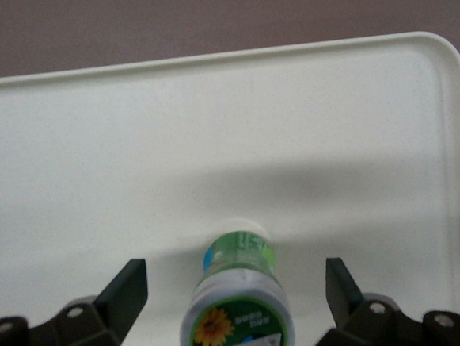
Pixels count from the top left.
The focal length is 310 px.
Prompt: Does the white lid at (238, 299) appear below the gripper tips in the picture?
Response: yes

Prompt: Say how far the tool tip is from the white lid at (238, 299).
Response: 2.0 centimeters

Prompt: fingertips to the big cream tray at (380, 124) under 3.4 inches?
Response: no

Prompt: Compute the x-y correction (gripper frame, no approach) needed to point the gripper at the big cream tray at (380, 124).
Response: 10.0 centimeters right / 6.7 centimeters up

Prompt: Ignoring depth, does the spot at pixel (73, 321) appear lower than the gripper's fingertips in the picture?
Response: yes

